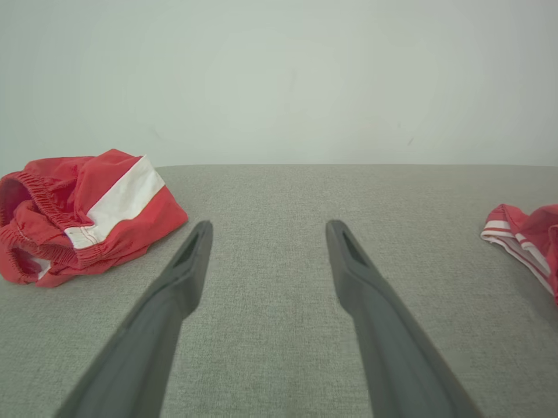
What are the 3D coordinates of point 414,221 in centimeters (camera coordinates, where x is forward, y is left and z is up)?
(32.3, -15.1, -1.4)

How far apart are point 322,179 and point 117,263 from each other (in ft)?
0.961

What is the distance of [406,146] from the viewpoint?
66.6 centimetres

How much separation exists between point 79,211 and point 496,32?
75.8 cm

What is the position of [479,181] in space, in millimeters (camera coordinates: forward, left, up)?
(422, -290, 40)

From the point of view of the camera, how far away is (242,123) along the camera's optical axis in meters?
0.648

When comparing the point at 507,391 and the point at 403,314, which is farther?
the point at 507,391

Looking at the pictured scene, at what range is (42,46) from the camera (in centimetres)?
57.9

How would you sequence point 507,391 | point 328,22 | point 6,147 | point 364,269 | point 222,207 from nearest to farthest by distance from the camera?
point 364,269 → point 507,391 → point 222,207 → point 328,22 → point 6,147

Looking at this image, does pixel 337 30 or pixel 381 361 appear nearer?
pixel 381 361

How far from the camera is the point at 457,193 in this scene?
15.16 inches

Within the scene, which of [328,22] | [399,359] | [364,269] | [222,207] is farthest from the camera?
[328,22]

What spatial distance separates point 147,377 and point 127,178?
0.278 metres

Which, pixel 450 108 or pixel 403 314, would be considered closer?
pixel 403 314

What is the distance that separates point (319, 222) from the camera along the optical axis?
32.2cm

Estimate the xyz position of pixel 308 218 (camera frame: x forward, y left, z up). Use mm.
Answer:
(329, -34, -11)

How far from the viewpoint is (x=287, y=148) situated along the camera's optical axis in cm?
67.2

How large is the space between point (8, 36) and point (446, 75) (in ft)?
3.056

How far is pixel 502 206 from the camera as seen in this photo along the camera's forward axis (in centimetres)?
29.6

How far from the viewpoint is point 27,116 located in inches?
25.43

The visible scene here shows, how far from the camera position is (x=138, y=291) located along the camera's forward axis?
24.8 centimetres

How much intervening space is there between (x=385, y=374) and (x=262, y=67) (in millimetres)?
627

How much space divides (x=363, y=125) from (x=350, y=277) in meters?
0.619
